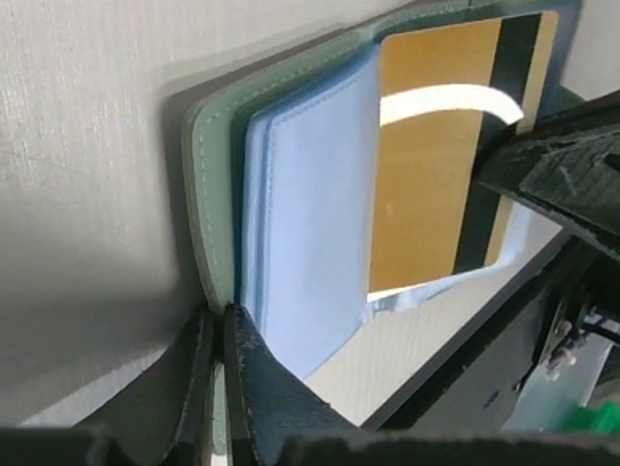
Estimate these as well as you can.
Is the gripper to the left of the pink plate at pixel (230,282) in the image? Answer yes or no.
Not found.
Locate the open card holder with one point.
(304,221)
Any orange-gold card in view? Answer yes or no.
Yes.
